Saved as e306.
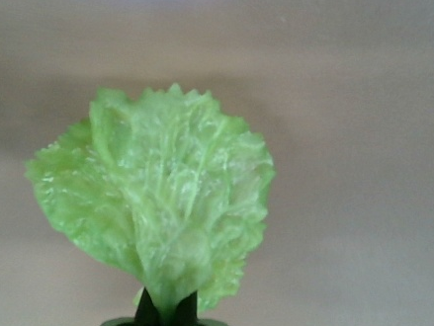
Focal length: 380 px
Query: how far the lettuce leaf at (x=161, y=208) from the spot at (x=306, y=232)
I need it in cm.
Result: around 9.6 cm
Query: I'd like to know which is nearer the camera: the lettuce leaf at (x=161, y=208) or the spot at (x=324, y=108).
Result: the lettuce leaf at (x=161, y=208)
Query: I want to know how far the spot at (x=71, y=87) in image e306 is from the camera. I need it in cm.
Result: around 15.9 cm
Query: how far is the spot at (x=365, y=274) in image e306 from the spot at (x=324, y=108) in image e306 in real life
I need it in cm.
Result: around 11.4 cm
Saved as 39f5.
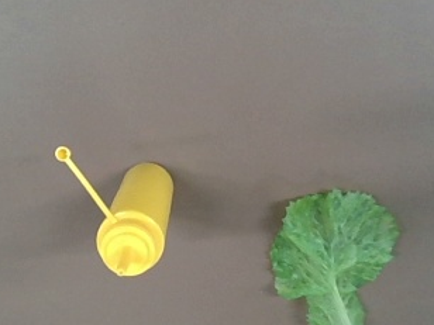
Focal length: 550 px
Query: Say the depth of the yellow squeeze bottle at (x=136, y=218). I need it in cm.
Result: around 36.7 cm
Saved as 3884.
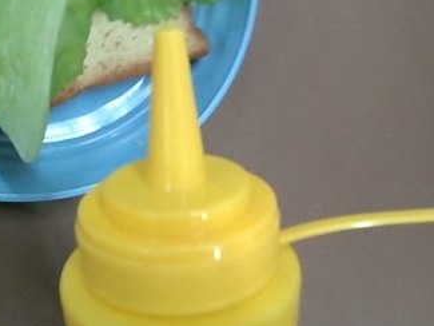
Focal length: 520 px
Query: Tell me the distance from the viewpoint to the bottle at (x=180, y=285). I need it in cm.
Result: around 8.5 cm
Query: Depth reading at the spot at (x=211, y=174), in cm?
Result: around 9.6 cm
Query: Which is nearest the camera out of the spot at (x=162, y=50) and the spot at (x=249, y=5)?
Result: the spot at (x=162, y=50)
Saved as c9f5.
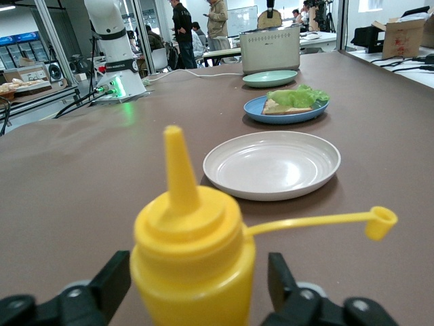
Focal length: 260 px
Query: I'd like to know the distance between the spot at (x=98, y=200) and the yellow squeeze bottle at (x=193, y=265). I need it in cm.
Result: around 36.9 cm
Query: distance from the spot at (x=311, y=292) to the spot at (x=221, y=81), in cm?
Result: around 109.1 cm
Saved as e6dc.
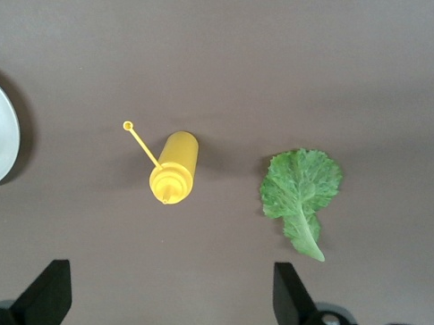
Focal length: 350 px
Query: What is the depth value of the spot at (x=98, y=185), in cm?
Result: around 52.5 cm
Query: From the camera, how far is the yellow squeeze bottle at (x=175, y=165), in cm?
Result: around 37.0 cm
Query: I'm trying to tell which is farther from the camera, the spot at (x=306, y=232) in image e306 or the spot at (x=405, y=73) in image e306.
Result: the spot at (x=306, y=232) in image e306
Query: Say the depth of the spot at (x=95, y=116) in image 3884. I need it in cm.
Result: around 23.9 cm
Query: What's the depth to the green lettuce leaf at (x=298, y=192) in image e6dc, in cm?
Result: around 50.6 cm
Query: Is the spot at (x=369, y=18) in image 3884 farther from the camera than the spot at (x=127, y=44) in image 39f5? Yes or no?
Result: no
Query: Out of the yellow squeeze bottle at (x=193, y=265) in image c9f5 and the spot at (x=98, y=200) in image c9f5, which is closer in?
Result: the yellow squeeze bottle at (x=193, y=265) in image c9f5
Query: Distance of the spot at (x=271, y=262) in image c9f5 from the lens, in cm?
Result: around 13.8 cm
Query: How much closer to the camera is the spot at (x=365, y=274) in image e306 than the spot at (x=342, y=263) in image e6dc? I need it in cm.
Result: 34.5 cm
